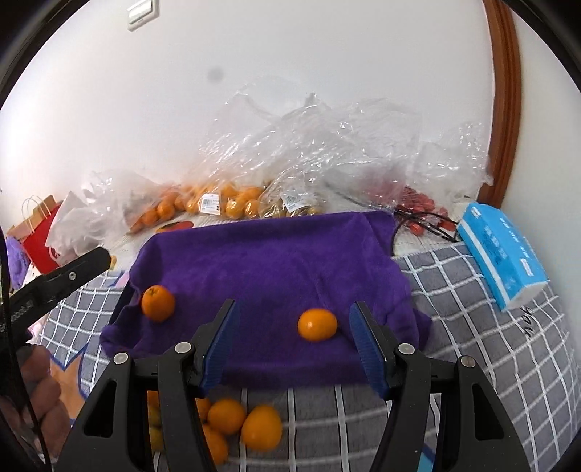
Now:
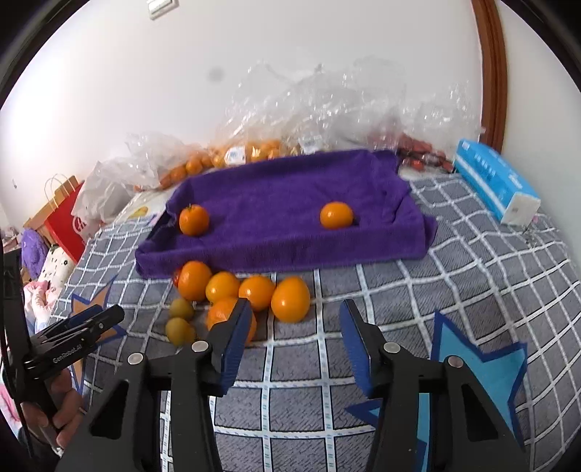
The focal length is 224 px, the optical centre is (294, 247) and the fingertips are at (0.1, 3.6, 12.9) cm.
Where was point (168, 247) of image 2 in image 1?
[132, 334]
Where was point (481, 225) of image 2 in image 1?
[481, 322]
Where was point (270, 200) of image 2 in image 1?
[243, 280]
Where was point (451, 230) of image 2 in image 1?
[448, 333]
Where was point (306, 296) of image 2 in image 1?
[278, 426]
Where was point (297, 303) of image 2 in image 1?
[268, 436]
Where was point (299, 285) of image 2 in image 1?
[270, 417]
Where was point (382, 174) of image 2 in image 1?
[376, 258]
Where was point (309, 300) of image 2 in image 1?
[281, 425]
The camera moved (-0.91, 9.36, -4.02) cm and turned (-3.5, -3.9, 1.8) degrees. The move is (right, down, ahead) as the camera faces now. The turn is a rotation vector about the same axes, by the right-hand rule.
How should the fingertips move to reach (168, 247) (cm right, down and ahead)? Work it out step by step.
Match in image 1: (132, 334)
Lens distortion: too large to triangulate
Estimated depth: about 26.6 cm
Right of the camera: about -17.0 cm
Down from the camera: about -0.1 cm
Offset = (right, down, depth) - fingertips = (-17.0, -0.1, 26.6) - (0.1, 3.6, 12.9) = (-17.1, -3.7, 13.7) cm
Is that point where the fingertips would close? no
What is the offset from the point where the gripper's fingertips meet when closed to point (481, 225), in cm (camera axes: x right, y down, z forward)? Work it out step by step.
Match in image 1: (481, 322)
Lens distortion: too large to triangulate
Estimated depth: about 20.6 cm
Right of the camera: about 23.2 cm
Down from the camera: about -2.8 cm
Offset = (right, down, depth) - fingertips = (23.2, -2.8, 20.6) - (0.1, 3.6, 12.9) = (23.1, -6.4, 7.7) cm
Is that point where the fingertips would close? no
